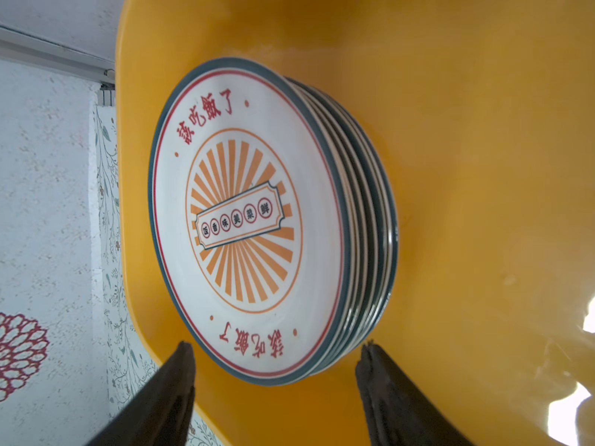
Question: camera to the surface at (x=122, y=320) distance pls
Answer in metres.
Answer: 0.418 metres or so.

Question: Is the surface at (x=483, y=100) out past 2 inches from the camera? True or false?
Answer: true

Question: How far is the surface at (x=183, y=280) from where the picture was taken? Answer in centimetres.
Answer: The depth is 19.4 centimetres.

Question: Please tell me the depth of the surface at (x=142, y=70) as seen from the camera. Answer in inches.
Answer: Approximately 6.3 inches.

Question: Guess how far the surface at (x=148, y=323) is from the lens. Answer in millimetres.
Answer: I'd say 201 millimetres.

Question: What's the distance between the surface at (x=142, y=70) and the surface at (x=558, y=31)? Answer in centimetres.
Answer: 21.5 centimetres or so.

